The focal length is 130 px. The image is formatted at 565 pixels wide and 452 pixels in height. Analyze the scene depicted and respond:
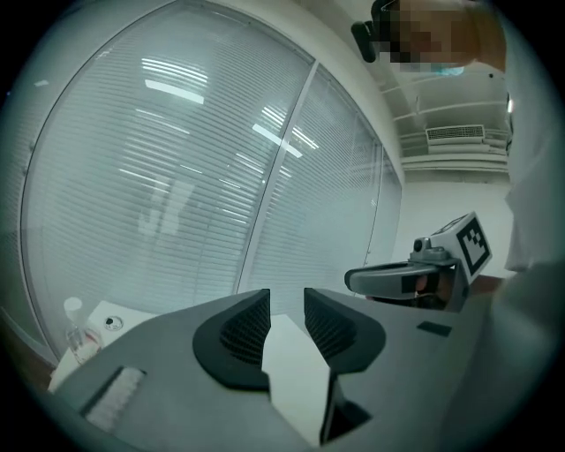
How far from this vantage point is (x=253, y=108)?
1.441 ft

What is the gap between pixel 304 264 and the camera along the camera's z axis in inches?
26.41

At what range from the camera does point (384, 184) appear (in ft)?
3.965

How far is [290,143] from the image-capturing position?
0.551 m

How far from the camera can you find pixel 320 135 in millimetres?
646

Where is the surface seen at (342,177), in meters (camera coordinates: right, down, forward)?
(0.371, -0.309, 0.776)

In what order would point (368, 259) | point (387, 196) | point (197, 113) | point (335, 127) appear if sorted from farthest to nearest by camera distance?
point (387, 196) → point (368, 259) → point (335, 127) → point (197, 113)

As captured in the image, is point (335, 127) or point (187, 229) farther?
point (335, 127)

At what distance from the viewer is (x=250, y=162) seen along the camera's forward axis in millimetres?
474

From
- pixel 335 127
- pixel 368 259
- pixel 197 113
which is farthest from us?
pixel 368 259

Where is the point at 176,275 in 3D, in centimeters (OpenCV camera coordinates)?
(-36.7, 17.2, 36.8)

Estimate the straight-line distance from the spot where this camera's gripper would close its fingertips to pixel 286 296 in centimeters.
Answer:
60.3

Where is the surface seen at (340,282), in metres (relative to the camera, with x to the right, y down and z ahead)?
(0.413, 0.410, 0.884)

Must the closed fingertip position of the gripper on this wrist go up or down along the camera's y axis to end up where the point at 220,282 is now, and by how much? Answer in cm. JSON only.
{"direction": "down", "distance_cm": 16.3}

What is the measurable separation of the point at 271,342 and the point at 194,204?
55.0 cm

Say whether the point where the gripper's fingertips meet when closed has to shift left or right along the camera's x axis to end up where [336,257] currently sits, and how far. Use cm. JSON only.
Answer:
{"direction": "right", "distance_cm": 33.9}

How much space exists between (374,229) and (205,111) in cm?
144.4

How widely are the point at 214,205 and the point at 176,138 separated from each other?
0.870ft

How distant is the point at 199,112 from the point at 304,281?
34.64 inches

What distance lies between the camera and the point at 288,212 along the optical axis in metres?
0.586

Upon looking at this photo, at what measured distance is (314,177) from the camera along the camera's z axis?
2.132ft

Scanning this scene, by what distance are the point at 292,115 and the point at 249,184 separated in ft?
1.288

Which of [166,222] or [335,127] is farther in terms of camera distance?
[335,127]

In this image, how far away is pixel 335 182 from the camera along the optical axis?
745 millimetres

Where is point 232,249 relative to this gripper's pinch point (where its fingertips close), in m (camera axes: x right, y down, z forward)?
(-0.199, 0.036, 0.368)

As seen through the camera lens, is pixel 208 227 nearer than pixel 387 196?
Yes

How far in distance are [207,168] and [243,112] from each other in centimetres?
27.3
